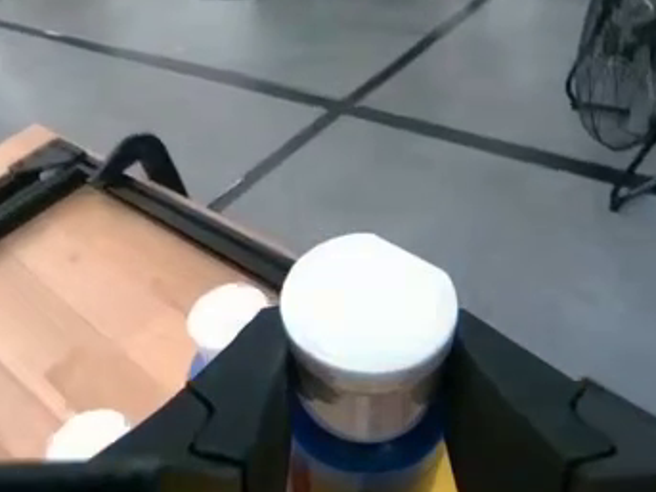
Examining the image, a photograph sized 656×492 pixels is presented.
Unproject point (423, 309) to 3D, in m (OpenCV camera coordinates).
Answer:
(0.014, 0.009, 0.094)

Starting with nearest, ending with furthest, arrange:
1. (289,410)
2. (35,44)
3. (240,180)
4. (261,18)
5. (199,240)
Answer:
1. (289,410)
2. (199,240)
3. (240,180)
4. (261,18)
5. (35,44)

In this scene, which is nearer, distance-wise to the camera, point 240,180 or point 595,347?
point 595,347

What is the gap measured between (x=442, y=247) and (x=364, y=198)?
1.082 ft

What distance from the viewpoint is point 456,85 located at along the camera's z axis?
2.26m

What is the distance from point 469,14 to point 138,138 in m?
2.42

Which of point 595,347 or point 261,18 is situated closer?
point 595,347

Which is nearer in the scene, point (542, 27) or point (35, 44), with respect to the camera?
point (542, 27)

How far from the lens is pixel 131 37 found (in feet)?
10.87

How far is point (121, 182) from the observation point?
0.57 meters

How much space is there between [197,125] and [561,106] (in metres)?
1.34

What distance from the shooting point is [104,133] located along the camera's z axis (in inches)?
100.22

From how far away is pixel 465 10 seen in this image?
270.4 centimetres

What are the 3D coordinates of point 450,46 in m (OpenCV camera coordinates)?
(0.491, -0.803, 2.492)

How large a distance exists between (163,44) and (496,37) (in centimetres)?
167.6

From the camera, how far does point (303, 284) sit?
0.10 meters

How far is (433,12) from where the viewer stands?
276.0 cm

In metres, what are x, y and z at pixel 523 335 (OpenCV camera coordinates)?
(0.435, 0.200, 1.402)

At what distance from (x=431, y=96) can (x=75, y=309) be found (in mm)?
1941

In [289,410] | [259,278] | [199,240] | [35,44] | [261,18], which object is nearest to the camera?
[289,410]

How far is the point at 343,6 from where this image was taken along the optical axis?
3.04 metres

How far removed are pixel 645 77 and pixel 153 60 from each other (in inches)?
89.05

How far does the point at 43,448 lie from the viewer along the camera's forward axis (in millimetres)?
382
